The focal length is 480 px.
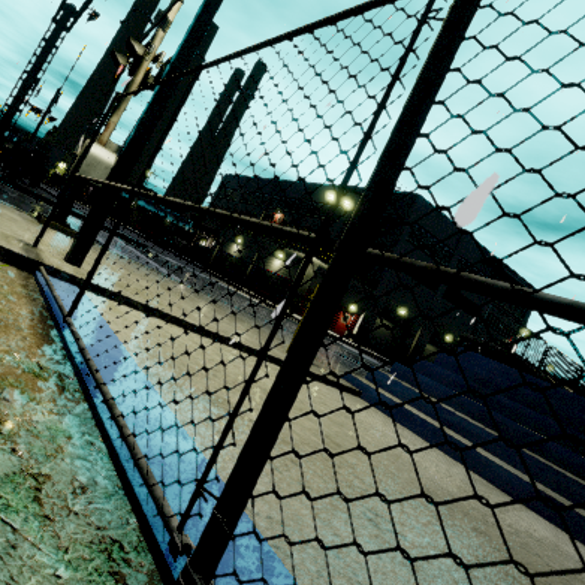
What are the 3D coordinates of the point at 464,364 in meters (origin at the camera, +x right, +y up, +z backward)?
(2.95, -1.17, -8.84)

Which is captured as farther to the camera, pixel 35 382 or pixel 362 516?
pixel 362 516

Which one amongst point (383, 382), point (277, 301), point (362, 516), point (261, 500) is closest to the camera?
point (261, 500)

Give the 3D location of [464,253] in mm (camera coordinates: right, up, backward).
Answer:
(17493, 4382, -50580)

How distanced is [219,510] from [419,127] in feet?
4.01

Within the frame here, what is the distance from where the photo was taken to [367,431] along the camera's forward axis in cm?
520

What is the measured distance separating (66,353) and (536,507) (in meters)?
5.03

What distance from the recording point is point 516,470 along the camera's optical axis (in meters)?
6.21

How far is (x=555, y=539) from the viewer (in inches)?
187

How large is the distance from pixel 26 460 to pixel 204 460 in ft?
2.80

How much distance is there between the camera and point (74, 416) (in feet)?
7.07

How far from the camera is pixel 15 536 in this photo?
1.32m

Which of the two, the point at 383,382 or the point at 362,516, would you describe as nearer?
the point at 362,516

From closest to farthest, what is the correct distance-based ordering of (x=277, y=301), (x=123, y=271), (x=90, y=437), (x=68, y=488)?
(x=68, y=488)
(x=90, y=437)
(x=123, y=271)
(x=277, y=301)

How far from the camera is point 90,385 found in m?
2.47

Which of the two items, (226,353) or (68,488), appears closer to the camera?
(68,488)

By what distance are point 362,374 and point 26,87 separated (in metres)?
21.1

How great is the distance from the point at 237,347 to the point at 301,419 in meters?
2.12

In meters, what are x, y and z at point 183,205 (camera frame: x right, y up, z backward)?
(-0.59, 0.47, -2.48)

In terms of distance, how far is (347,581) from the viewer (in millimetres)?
1968

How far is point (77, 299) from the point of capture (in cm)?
325

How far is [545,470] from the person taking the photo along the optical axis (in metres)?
6.05

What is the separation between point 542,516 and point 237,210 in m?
66.4
